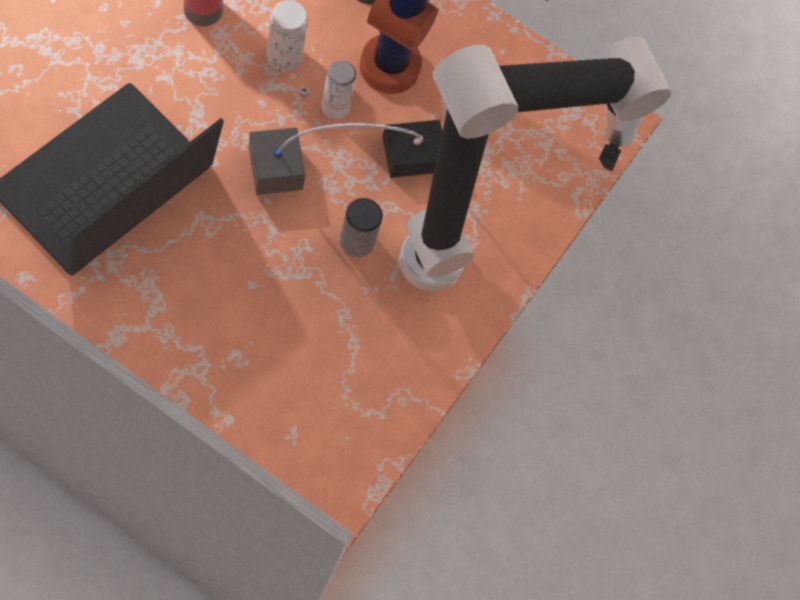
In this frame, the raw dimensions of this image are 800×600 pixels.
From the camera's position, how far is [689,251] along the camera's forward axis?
362.6 cm

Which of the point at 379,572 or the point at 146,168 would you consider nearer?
the point at 146,168

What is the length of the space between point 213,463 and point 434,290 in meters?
0.666

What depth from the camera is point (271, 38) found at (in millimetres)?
2796

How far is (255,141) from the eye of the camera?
9.018ft

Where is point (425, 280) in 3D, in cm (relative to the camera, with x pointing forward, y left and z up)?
(272.6, -4.6, 3.5)

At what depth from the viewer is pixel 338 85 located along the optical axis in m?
2.740

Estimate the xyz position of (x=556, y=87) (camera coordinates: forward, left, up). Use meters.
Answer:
(2.217, -0.230, 0.312)

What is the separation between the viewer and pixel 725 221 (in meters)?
3.669

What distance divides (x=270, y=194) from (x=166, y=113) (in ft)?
0.825

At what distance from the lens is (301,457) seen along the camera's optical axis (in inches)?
102.79

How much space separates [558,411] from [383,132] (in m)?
0.909

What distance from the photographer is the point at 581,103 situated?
2.282 metres

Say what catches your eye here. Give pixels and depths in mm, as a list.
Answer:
- jar (287, 35): 2758 mm
- laptop (102, 175): 2740 mm

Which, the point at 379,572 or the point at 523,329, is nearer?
the point at 379,572

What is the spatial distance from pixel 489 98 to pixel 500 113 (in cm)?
3.8

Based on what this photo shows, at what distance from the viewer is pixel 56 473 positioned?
10.302 ft

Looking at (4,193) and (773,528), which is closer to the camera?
(4,193)
